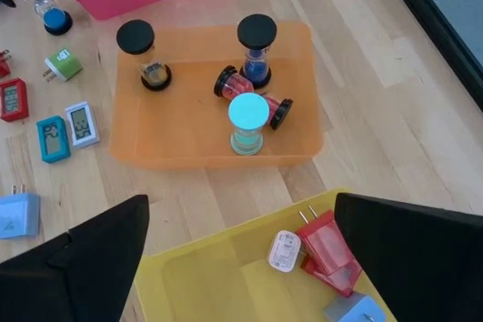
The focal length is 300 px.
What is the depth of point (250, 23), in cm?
35.0
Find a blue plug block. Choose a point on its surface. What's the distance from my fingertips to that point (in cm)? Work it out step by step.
Where the fingertips would meet: pixel (246, 206), depth: about 10.9 cm
Blue plug block: pixel (15, 206), depth: about 38.4 cm
Forward = object depth - fingertip depth = 38.4 - 10.9 = 27.5 cm
Right of the fingertips: about -27.4 cm
Down from the fingertips: about 4.8 cm
Distance = sqrt(forward^2 + right^2 + down^2) = sqrt(27.5^2 + (-27.4)^2 + 4.8^2) = 39.1 cm
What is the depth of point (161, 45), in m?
0.425
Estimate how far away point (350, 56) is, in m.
0.439
